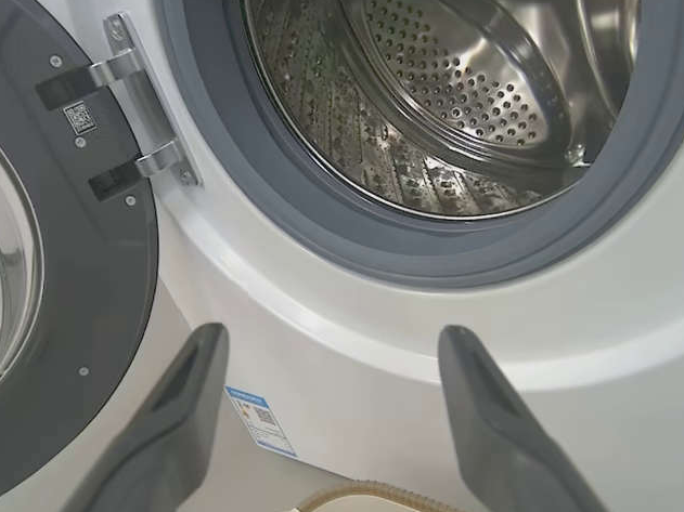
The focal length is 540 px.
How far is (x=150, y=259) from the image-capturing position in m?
0.426

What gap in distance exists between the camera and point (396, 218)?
0.405 meters

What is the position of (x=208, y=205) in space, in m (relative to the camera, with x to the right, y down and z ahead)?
(-0.113, -0.042, 0.444)

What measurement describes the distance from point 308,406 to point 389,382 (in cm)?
12.2

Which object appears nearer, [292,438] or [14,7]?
[14,7]

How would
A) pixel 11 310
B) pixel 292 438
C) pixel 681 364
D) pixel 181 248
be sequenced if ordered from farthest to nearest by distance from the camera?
pixel 292 438
pixel 181 248
pixel 11 310
pixel 681 364

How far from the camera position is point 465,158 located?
2.016 feet

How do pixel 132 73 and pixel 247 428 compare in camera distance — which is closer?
pixel 132 73

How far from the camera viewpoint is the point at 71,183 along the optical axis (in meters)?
0.372

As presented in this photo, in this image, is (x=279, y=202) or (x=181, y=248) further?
(x=181, y=248)

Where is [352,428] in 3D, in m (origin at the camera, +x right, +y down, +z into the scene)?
(0.009, 0.161, 0.500)

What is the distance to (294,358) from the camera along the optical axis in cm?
48.0

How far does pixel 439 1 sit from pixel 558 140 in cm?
19.8

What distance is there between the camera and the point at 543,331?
1.153ft

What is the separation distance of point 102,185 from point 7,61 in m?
0.101

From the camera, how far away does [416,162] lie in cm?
60.5

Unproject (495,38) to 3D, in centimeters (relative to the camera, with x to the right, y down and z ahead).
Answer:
(15.9, -22.7, 56.5)

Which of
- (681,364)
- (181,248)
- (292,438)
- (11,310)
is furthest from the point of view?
(292,438)

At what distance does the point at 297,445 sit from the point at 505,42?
1.585 ft

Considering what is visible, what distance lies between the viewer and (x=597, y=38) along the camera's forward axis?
20.68 inches

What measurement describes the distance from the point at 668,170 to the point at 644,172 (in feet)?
0.034

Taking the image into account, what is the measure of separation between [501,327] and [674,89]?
0.604ft

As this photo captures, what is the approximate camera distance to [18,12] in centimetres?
32.7
